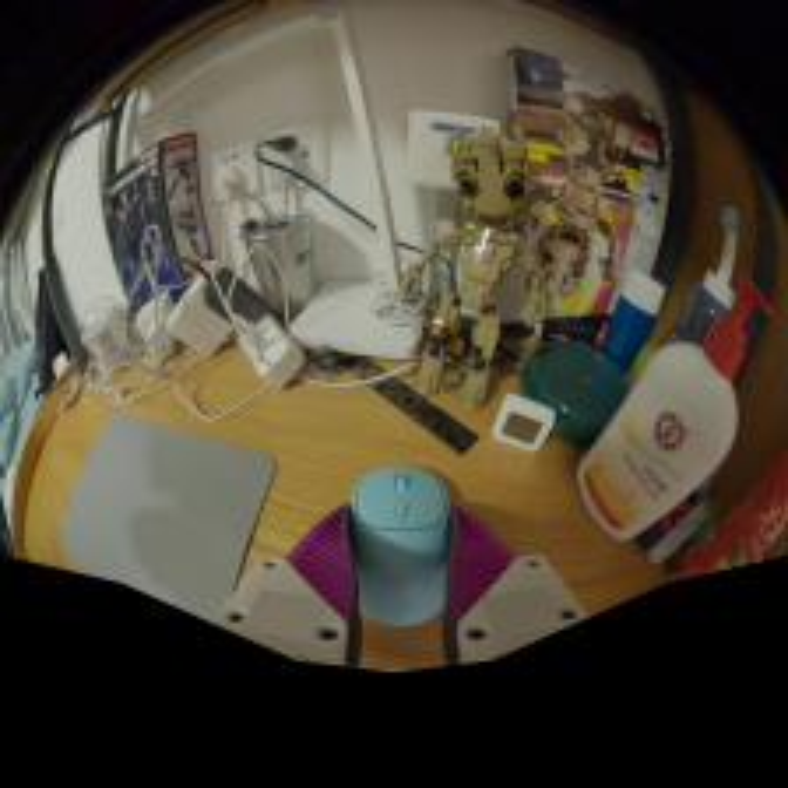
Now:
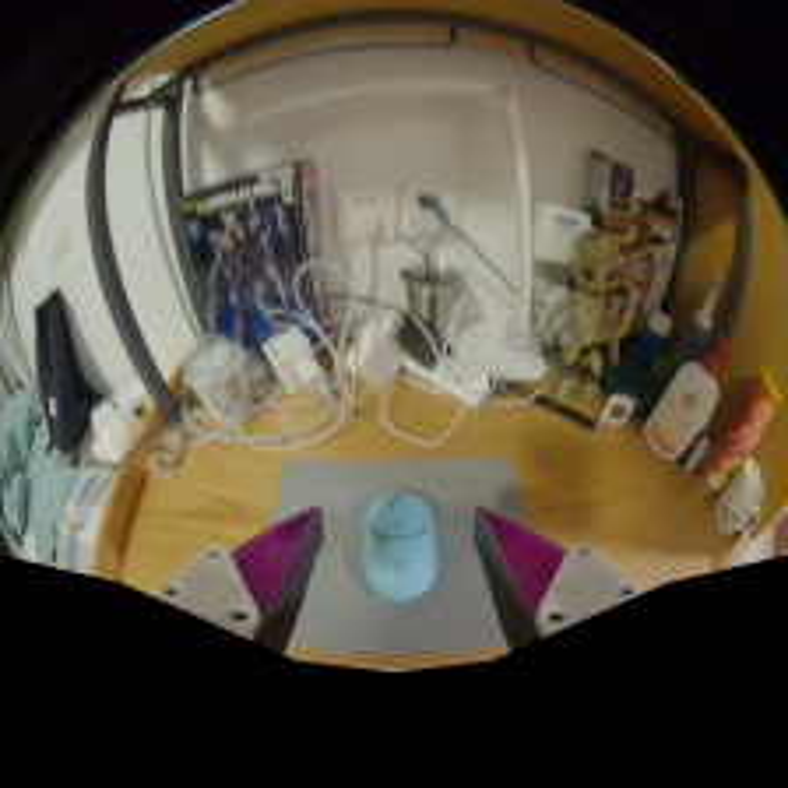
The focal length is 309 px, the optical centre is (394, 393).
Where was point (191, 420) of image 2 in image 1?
[90, 369]
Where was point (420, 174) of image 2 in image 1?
[280, 119]
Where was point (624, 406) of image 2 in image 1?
[536, 418]
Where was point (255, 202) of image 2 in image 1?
[136, 180]
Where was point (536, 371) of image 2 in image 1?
[394, 344]
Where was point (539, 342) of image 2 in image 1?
[419, 307]
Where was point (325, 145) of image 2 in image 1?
[204, 117]
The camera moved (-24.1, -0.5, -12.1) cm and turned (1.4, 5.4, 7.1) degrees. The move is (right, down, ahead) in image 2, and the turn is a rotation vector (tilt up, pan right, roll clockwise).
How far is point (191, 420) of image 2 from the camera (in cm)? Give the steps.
Match in image 1: (90, 369)
Lens distortion: too large to triangulate
Depth by eye ≈ 38.0 cm
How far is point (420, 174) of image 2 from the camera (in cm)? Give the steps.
Match in image 1: (280, 119)
Lens distortion: too large to triangulate
Depth by eye ≈ 35.1 cm
